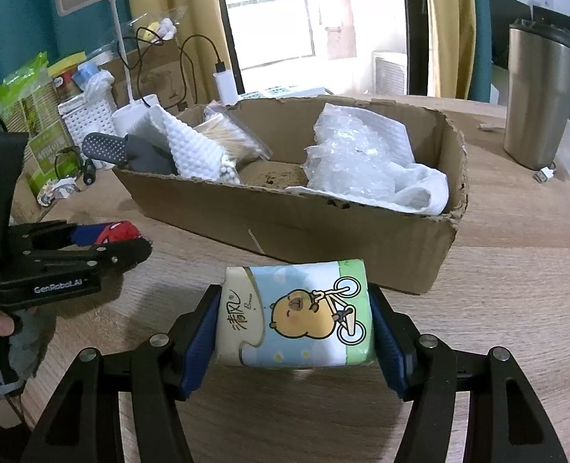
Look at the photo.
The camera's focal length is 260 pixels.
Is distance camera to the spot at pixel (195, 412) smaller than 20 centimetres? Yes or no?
yes
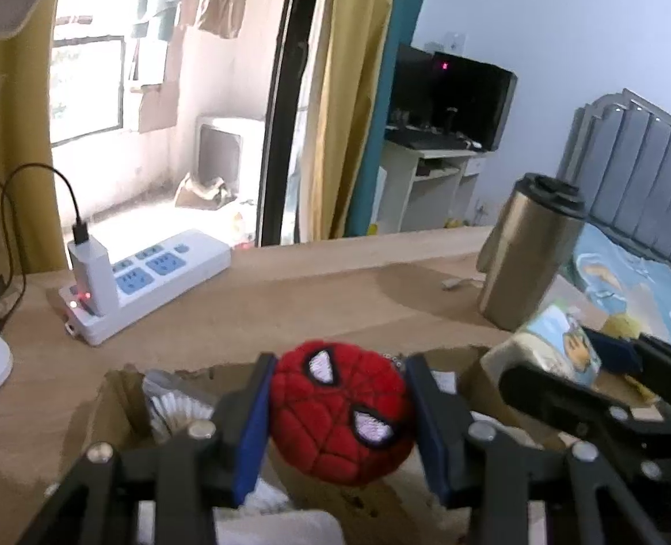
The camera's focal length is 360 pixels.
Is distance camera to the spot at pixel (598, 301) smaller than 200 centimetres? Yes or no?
yes
